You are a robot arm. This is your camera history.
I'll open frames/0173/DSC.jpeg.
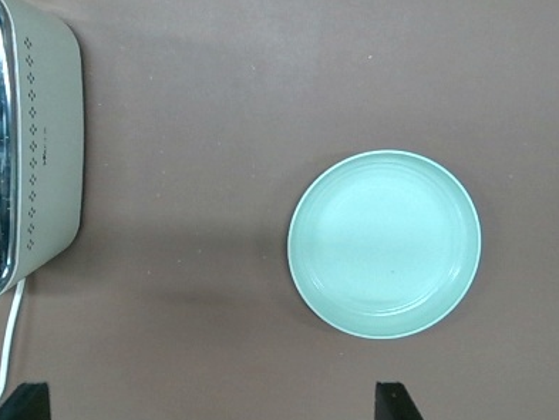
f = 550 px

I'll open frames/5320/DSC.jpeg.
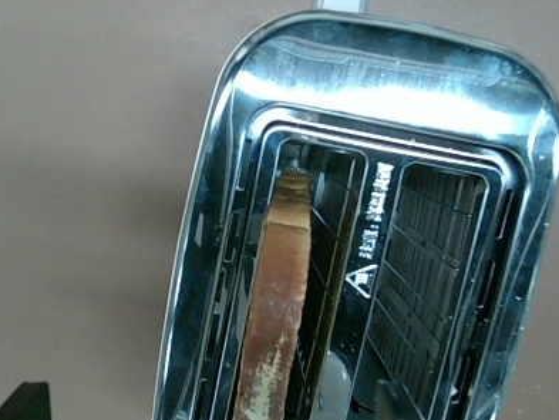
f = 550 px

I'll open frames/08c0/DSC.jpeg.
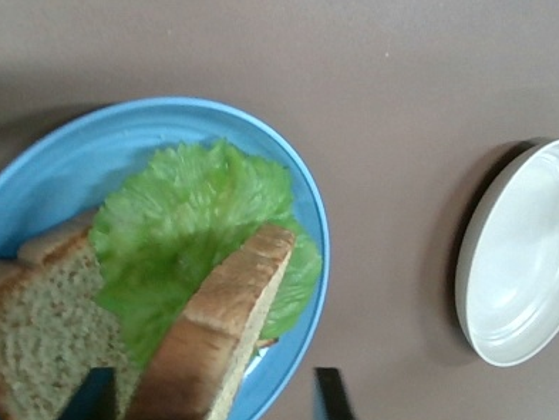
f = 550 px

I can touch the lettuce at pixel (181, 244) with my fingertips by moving 0.8 in to the left, 1.1 in up and 3.6 in forward.
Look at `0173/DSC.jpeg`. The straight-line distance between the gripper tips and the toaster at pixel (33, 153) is 12.8 in.
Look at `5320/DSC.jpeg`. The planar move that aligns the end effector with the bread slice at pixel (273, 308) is 0.7 in to the right and 0.7 in up.
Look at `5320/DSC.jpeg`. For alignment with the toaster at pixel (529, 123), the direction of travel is right.
